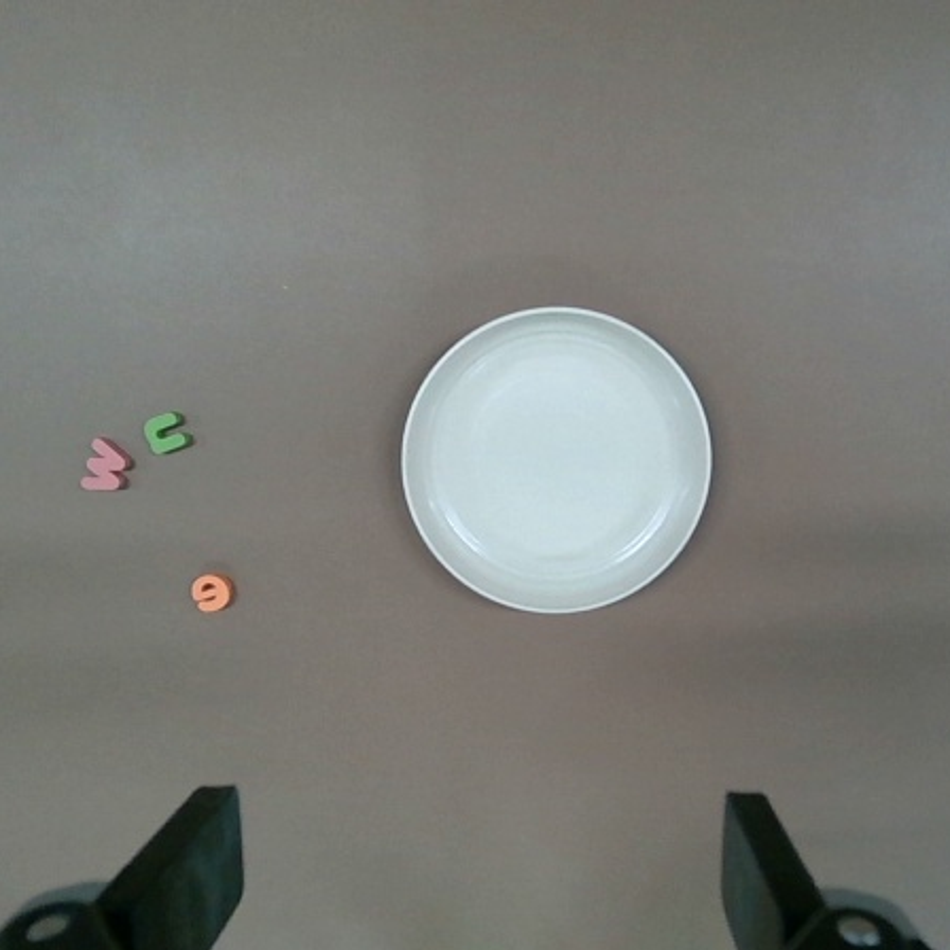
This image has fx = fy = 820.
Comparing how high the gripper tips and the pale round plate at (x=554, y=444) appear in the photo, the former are lower.
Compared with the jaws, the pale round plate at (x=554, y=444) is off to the right.
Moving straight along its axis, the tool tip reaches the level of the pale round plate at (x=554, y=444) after 15 in.
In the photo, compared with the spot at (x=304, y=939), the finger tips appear higher.
